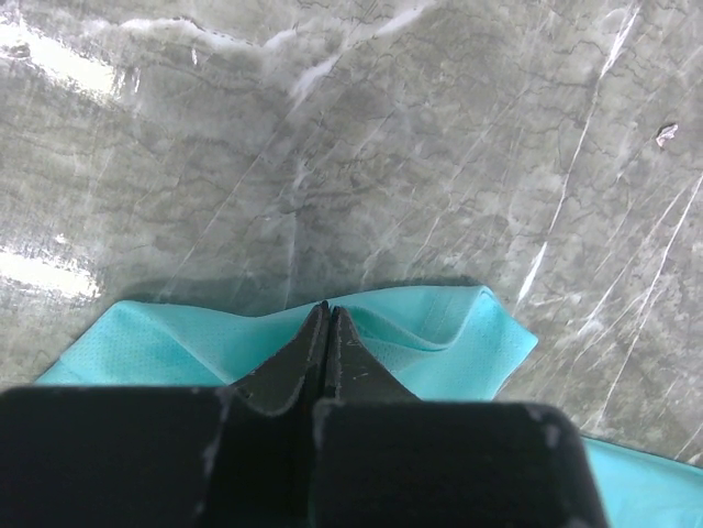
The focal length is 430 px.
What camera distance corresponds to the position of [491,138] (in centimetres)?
18.2

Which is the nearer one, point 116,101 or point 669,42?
point 116,101

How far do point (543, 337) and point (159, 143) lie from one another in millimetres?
209

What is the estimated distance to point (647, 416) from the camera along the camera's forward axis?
0.30 metres

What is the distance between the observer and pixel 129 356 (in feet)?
0.48

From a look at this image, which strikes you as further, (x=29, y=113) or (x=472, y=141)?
(x=472, y=141)

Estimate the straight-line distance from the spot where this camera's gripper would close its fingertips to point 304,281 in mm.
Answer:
29

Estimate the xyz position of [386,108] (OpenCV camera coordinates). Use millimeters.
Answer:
(14, -60, 161)

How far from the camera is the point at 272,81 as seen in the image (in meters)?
0.14

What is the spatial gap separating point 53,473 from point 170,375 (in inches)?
4.96

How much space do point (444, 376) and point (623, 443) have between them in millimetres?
205

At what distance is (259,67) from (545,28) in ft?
0.39

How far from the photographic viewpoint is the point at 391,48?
0.15m

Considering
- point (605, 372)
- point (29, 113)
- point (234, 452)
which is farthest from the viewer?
point (605, 372)

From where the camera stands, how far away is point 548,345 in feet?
0.79

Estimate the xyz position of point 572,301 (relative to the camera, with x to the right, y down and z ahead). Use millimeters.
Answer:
(123, 19, 235)

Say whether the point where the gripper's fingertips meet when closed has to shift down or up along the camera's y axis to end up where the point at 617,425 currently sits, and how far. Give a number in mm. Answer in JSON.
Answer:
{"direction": "down", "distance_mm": 91}

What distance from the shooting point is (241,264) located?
16.1 cm

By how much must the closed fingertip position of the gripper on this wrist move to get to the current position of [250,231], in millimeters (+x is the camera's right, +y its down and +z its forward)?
(-30, -31, 9)

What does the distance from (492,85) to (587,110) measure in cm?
5.5

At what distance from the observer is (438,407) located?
0.109ft

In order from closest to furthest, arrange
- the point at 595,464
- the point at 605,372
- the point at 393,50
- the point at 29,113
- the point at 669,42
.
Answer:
1. the point at 29,113
2. the point at 393,50
3. the point at 669,42
4. the point at 605,372
5. the point at 595,464

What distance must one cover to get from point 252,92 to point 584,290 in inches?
7.87

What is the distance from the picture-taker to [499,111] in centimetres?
17.9

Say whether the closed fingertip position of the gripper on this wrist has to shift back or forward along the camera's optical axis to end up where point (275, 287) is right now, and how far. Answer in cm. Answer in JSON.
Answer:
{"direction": "forward", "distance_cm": 2.0}

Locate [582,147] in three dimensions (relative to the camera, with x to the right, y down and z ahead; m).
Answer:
(0.110, -0.056, 0.202)

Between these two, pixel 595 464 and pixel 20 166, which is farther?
pixel 595 464
